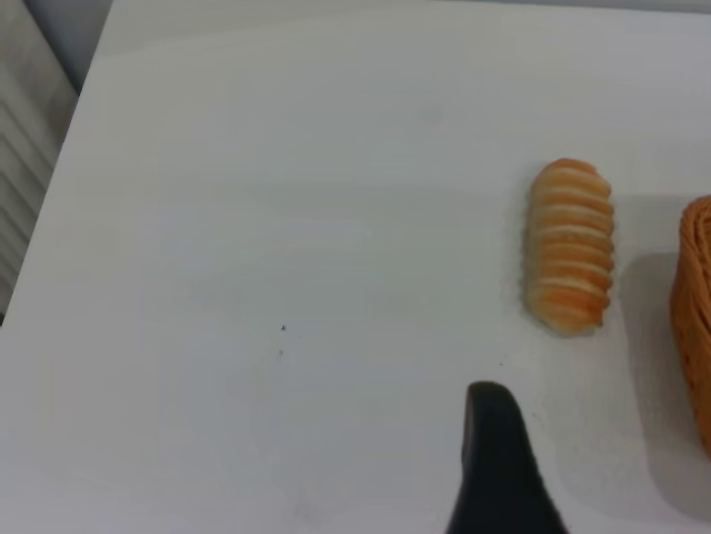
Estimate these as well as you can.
From where this photo was taken, how far away is the bread in mm? Number only.
506
What depth would a depth sensor at the camera report for the spot at pixel x=413, y=58 in mm? Number only.
639
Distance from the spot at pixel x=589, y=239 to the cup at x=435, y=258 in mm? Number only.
No cup in this image
